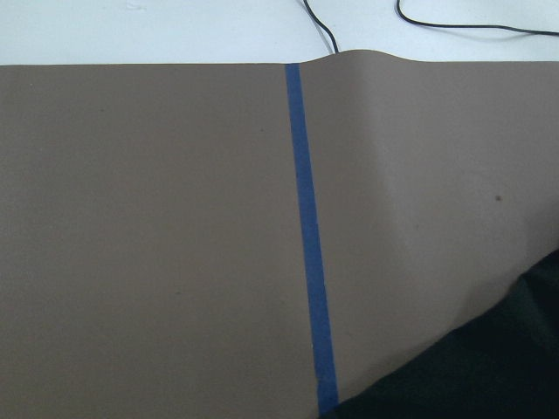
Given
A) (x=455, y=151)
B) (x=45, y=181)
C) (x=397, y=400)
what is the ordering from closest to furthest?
(x=397, y=400), (x=45, y=181), (x=455, y=151)

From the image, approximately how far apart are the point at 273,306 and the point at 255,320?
0.48 inches

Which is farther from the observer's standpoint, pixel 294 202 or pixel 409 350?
pixel 294 202

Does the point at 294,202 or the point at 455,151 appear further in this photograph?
the point at 455,151

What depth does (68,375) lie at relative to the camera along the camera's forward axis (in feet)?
0.645

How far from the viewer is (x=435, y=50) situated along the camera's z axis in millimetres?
465

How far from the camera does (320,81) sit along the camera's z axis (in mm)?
289

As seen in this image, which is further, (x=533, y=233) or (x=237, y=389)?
(x=533, y=233)

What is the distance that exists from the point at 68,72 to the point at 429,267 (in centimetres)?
27.1

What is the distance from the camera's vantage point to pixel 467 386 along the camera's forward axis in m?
0.199

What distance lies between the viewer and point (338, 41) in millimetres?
462

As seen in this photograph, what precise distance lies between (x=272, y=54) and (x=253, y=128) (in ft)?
0.688

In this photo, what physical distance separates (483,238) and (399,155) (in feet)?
0.235

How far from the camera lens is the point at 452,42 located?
0.472 m

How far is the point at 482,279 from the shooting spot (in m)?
0.230

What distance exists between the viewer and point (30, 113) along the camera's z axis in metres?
0.265

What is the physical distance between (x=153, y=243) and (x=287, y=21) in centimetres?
34.9

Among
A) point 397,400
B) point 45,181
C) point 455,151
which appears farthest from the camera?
point 455,151

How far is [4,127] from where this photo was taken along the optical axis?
26.0 centimetres

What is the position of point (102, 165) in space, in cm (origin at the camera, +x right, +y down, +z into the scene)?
(-10.9, -2.9, 25.1)

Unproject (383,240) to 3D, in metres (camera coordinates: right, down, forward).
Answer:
(0.061, 0.017, 0.237)

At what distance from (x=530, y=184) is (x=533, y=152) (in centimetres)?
2.7

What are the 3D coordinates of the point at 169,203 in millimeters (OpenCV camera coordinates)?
(-66, -5, 241)
